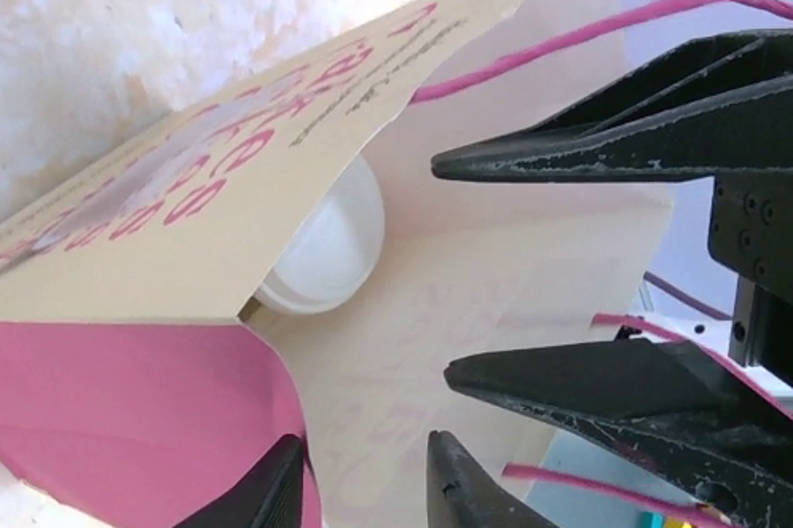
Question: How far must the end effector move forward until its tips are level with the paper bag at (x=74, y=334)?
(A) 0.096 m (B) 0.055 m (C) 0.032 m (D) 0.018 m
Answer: (C) 0.032 m

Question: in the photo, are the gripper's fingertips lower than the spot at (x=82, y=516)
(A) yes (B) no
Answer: (B) no

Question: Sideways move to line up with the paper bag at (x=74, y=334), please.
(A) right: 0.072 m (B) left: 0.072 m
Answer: (B) left: 0.072 m

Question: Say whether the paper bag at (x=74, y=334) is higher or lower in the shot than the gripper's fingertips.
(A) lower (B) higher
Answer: (B) higher

